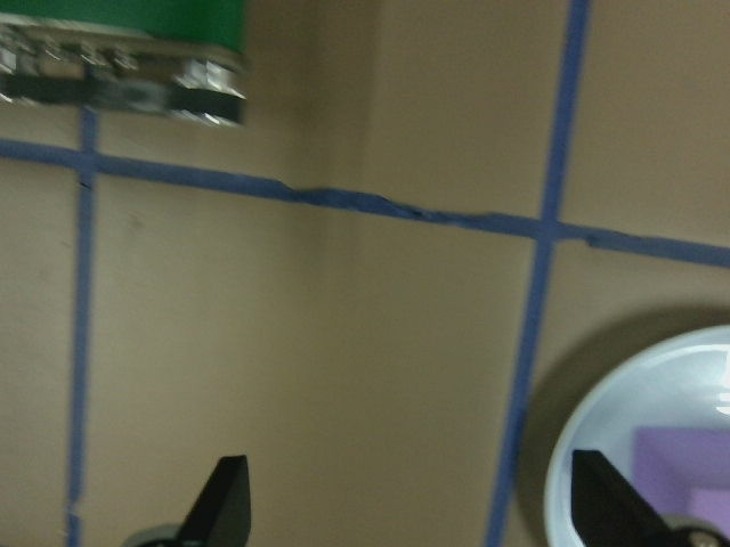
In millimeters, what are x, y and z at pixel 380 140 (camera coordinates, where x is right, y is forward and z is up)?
(6, 285, 71)

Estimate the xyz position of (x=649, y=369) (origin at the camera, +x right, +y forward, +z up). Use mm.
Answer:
(155, 293, -54)

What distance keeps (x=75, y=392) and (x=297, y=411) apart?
13.5cm

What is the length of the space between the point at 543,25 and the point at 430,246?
0.419 feet

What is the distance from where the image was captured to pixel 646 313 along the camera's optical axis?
0.287m

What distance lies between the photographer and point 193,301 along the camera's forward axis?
30.2 cm

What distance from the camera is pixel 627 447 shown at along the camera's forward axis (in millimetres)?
301

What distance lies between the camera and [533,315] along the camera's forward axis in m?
0.292

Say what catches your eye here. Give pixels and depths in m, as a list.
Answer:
- purple block (684,467): 0.294 m

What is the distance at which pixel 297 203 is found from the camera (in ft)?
0.955

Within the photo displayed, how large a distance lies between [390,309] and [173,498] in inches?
7.03

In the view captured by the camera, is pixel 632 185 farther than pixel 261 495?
No

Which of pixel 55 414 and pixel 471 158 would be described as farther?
pixel 55 414

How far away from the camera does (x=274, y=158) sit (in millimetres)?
290

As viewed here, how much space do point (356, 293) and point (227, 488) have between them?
0.175 m

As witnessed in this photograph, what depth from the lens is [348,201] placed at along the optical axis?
0.289 metres

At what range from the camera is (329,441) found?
12.17 inches
